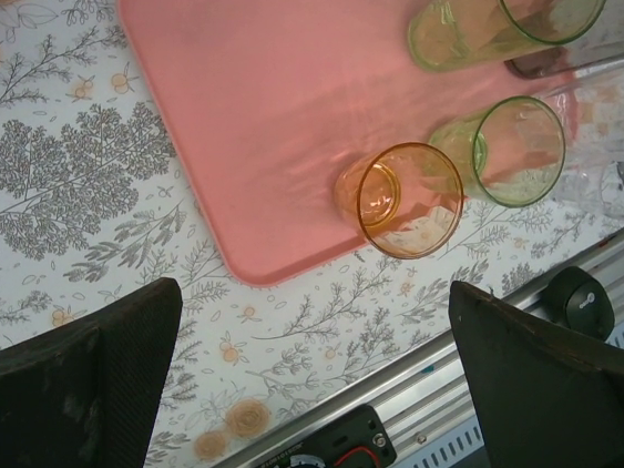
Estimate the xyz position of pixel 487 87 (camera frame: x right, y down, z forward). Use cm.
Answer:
(16.7, -14.0, 41.2)

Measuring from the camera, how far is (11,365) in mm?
73

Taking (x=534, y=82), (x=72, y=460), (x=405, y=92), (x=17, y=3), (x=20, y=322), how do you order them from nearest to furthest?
1. (x=72, y=460)
2. (x=17, y=3)
3. (x=20, y=322)
4. (x=405, y=92)
5. (x=534, y=82)

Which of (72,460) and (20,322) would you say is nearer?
(72,460)

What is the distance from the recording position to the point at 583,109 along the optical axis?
375 millimetres

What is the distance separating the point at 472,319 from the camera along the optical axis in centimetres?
12.6

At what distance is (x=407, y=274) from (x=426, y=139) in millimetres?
129

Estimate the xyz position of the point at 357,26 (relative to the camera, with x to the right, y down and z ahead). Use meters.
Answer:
(0.039, -0.180, 0.374)

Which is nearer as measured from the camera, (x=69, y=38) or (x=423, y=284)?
(x=69, y=38)

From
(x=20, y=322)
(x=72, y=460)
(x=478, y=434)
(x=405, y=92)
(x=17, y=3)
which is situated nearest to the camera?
(x=72, y=460)

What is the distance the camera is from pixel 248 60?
35.6 centimetres

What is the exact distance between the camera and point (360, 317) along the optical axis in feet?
1.365

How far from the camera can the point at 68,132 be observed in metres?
0.333

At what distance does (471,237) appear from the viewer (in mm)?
434

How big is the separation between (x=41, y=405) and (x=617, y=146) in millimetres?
399

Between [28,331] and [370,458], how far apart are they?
0.331 m

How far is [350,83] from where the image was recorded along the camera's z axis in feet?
1.244

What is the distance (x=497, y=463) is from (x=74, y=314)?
0.343m

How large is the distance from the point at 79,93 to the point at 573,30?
0.351 m

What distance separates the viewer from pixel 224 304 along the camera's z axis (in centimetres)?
38.2

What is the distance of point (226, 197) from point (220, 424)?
20.8cm

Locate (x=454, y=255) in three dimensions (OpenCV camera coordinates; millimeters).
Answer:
(142, 21, 432)

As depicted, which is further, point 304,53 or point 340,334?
point 340,334
